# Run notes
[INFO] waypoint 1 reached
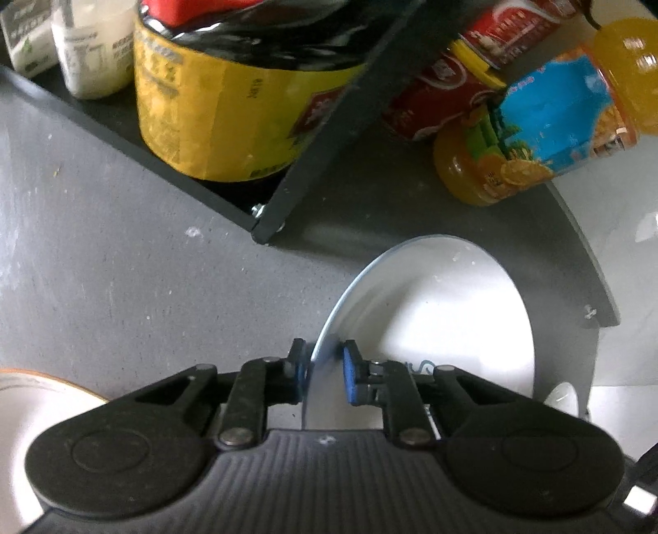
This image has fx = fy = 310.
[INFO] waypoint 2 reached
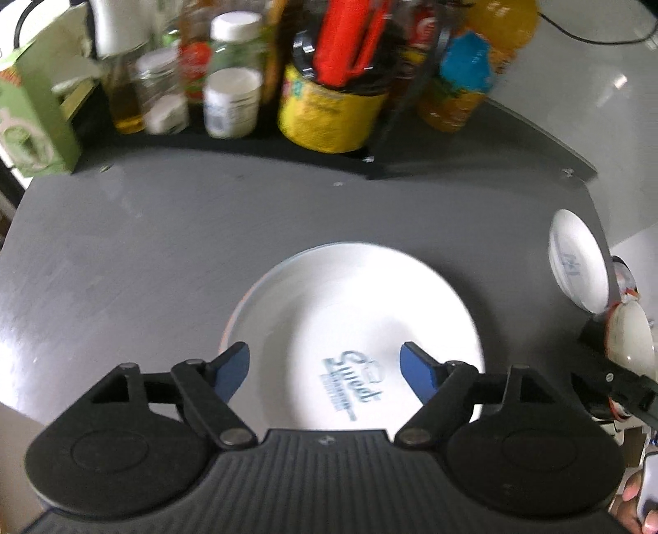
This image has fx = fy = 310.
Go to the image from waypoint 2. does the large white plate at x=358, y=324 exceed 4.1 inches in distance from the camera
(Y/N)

Y

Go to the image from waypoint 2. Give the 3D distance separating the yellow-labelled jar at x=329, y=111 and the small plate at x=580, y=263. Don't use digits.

eighteen inches

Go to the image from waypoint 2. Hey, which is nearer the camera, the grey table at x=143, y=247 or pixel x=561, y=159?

the grey table at x=143, y=247

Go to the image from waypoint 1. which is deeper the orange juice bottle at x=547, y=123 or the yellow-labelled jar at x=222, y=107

the orange juice bottle

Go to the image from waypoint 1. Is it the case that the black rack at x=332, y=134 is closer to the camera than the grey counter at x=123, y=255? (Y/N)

Y

